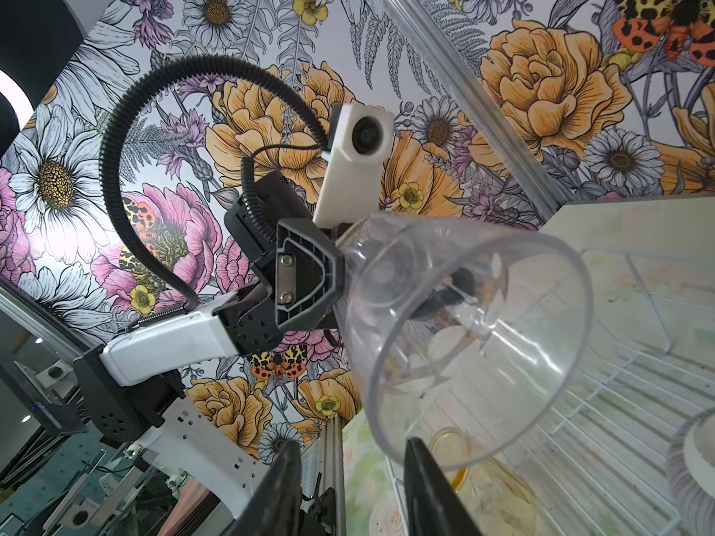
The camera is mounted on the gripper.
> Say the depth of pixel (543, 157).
around 67.6 cm
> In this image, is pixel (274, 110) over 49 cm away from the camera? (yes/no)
yes
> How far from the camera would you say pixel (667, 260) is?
around 39.7 cm
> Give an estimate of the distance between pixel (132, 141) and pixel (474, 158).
around 75.9 cm
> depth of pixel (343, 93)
around 67.3 cm
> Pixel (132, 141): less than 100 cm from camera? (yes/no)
yes
